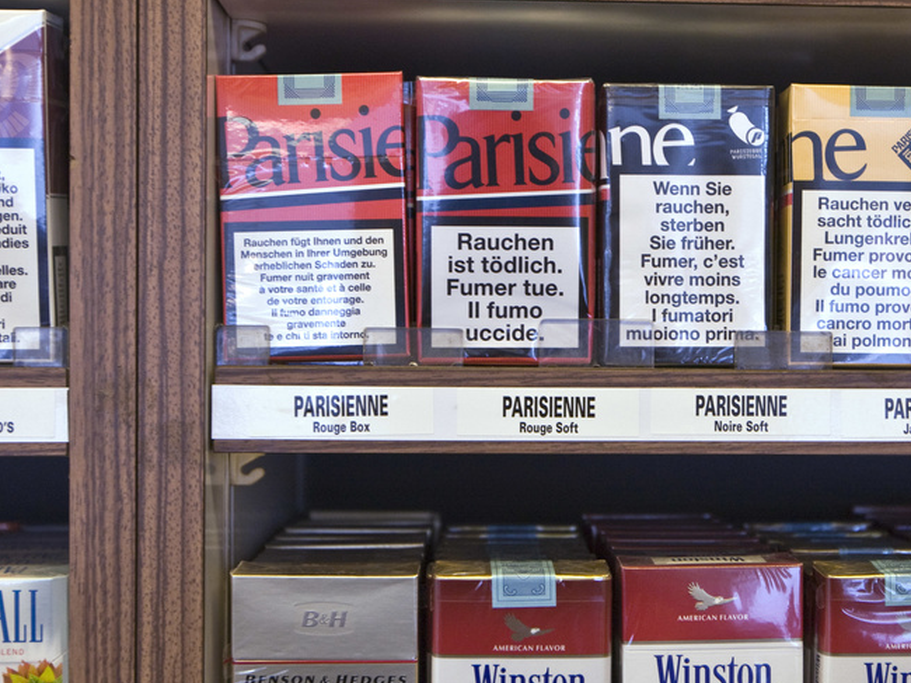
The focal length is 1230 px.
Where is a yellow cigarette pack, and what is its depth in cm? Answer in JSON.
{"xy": [873, 219], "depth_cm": 38.1}
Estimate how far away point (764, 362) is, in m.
0.38
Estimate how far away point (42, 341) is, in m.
0.36
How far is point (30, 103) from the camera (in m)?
0.36
